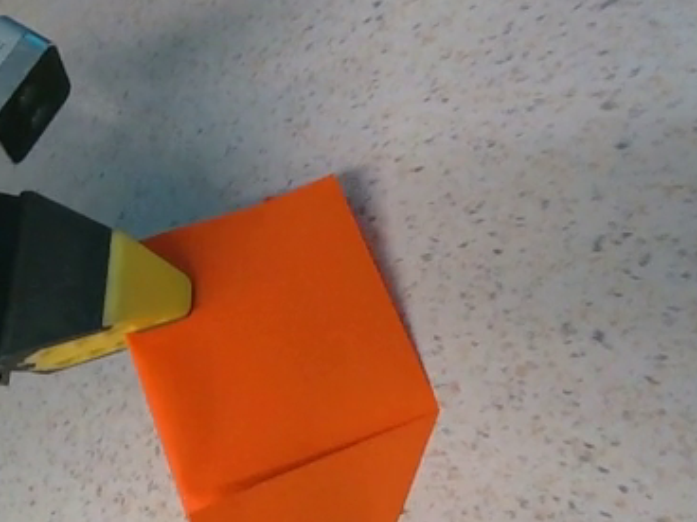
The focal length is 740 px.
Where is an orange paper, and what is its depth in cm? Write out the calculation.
Location: (288, 392)
Edge pixels: (182, 504), (433, 419)
Apparent size = √((433 − 182)² + (504 − 419)²) = 265 px
Real size ≈ 9.3 cm
Depth = focal length × real size ÷ apparent size = 740 × 9.3 ÷ 265 = 26.0 cm
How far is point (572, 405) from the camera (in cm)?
23.3
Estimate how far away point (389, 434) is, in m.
0.261
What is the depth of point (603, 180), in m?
0.251
